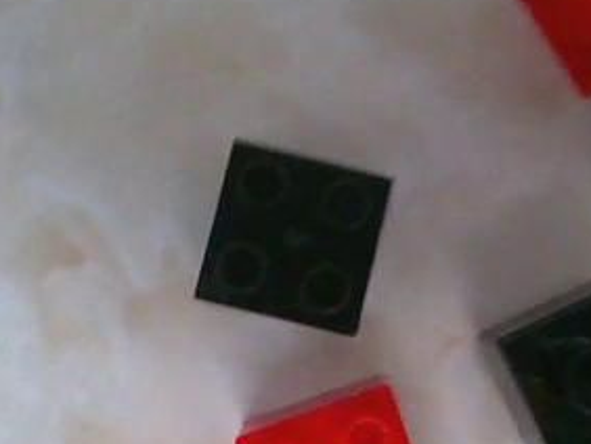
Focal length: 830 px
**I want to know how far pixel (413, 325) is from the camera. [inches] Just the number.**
6.9

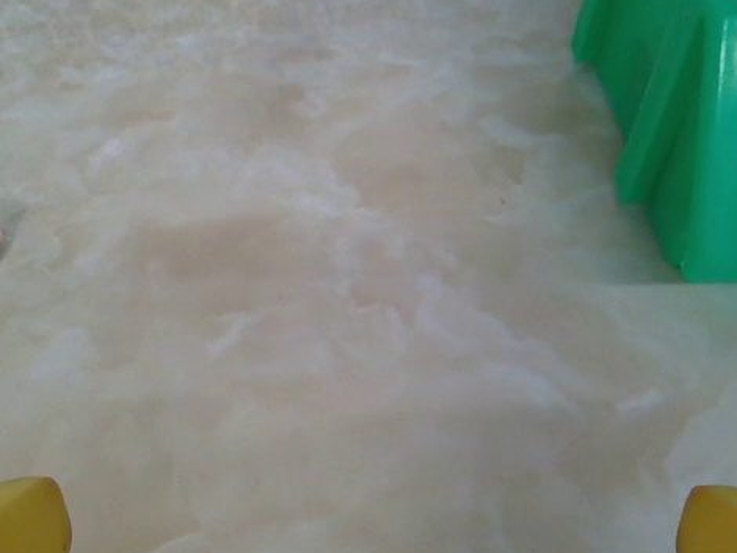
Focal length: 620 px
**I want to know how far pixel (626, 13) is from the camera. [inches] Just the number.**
8.9

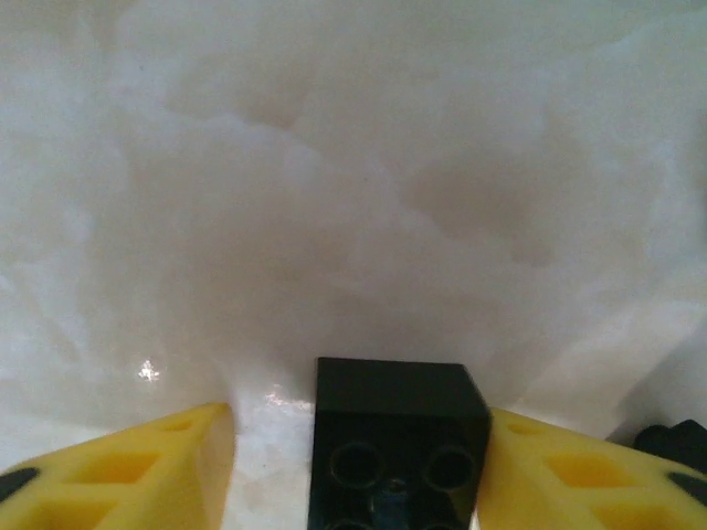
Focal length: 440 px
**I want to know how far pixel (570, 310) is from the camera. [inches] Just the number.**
3.6

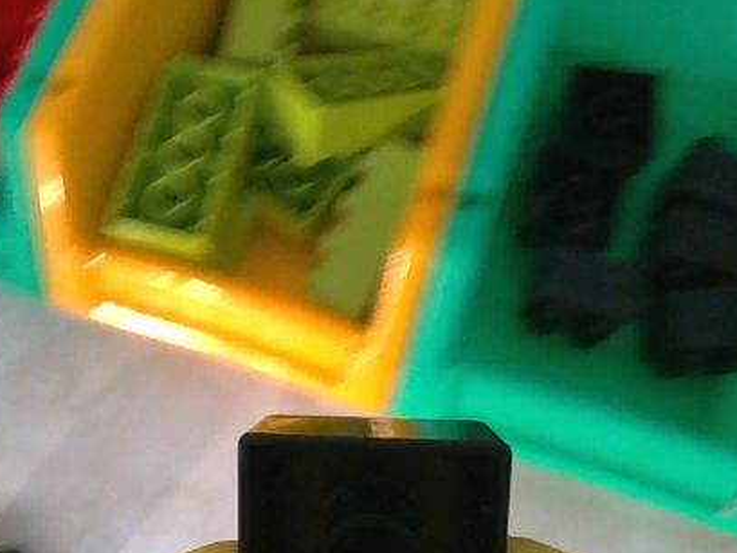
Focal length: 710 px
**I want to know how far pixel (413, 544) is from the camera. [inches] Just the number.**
3.1

